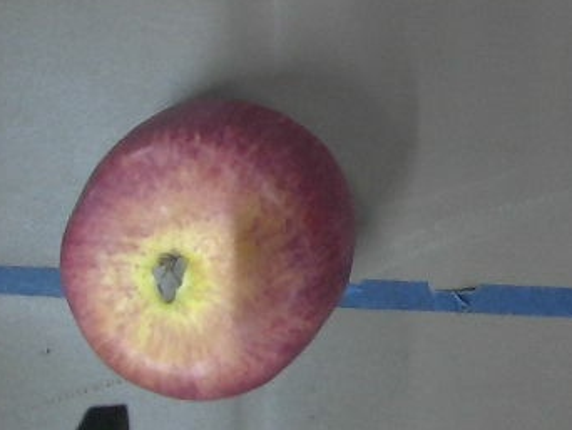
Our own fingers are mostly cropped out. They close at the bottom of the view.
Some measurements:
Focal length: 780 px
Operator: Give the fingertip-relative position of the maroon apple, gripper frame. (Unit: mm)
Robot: Move 34 millimeters left, 29 millimeters up and 20 millimeters forward.
